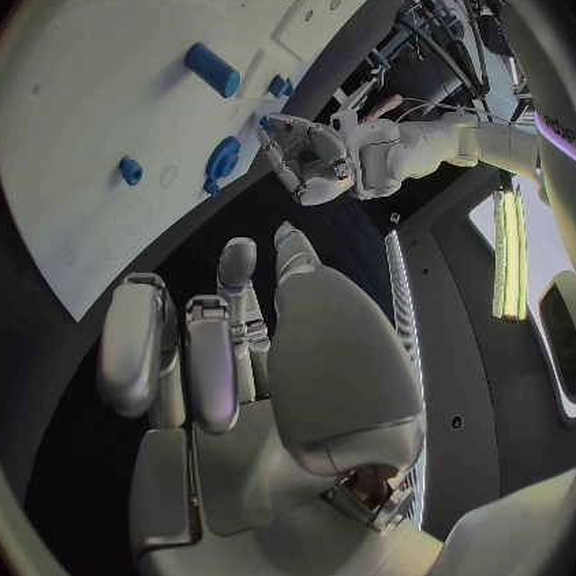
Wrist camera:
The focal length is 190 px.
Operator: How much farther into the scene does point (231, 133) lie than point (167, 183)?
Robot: 48 millimetres
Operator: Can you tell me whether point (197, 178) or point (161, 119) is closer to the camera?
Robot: point (161, 119)
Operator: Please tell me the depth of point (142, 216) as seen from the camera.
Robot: 153 millimetres
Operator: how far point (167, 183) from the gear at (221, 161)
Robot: 87 millimetres
